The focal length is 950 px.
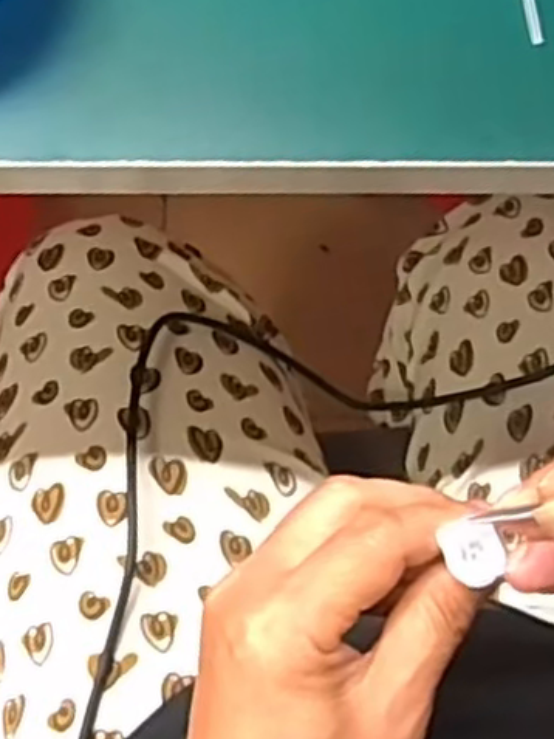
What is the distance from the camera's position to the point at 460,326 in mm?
542

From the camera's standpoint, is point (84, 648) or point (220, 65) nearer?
point (220, 65)

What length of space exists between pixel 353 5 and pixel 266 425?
274 millimetres

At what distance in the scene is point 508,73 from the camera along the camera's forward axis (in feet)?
0.90

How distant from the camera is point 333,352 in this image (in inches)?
41.15

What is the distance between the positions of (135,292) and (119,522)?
0.14m

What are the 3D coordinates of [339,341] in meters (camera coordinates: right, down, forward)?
(0.068, -0.032, 1.040)

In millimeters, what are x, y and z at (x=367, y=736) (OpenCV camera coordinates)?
(24, 96, 267)

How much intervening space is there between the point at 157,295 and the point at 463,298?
6.96 inches

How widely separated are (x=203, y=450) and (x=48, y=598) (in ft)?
0.33

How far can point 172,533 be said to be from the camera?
1.510 feet

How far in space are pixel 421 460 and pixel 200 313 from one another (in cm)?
14.9

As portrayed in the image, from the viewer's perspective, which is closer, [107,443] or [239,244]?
[107,443]

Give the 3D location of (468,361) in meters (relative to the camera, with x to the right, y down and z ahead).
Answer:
(0.106, -0.005, 0.529)

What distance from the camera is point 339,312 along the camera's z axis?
1034 mm

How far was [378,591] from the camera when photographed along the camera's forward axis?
27.2 centimetres

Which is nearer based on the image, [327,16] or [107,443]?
[327,16]

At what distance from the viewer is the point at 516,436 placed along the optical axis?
0.49m

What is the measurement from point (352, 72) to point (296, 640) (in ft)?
0.52

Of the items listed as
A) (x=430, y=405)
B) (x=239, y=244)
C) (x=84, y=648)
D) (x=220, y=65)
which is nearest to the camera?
(x=220, y=65)

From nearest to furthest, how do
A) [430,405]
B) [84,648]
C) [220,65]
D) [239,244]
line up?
1. [220,65]
2. [84,648]
3. [430,405]
4. [239,244]

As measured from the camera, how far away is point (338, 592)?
0.27m

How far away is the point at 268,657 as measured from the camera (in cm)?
26.1
